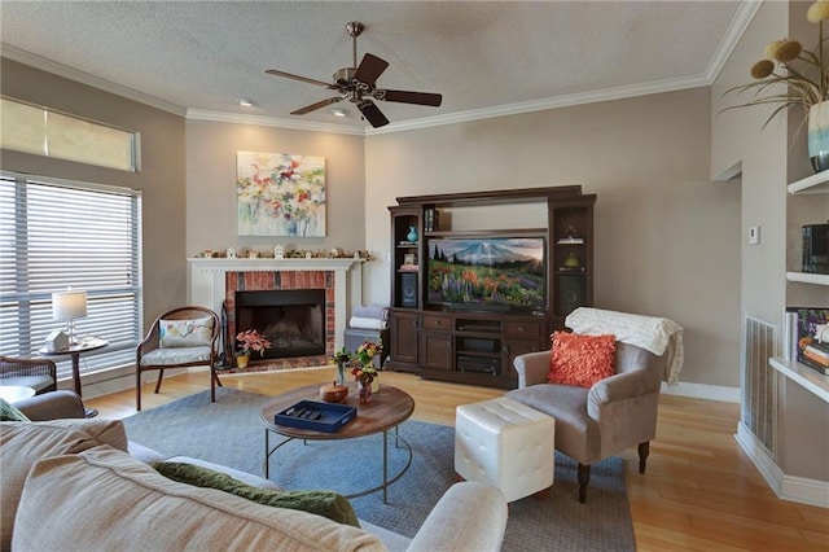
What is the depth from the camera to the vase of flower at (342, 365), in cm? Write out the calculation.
Edges: (341, 348), (341, 384)
True size across the line of sight ≈ 24.8 cm
Size in the image = 384 - 348 = 36 px
Focal length ≈ 400 px
Depth = focal length × true size / size in the image = 400 × 24.8 / 36 = 275.6 cm
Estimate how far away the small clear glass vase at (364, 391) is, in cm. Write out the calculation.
Edges: (364, 379), (364, 404)
True size across the line of sight ≈ 16.2 cm
Size in the image = 404 - 379 = 25 px
Depth = focal length × true size / size in the image = 400 × 16.2 / 25 = 259.2 cm
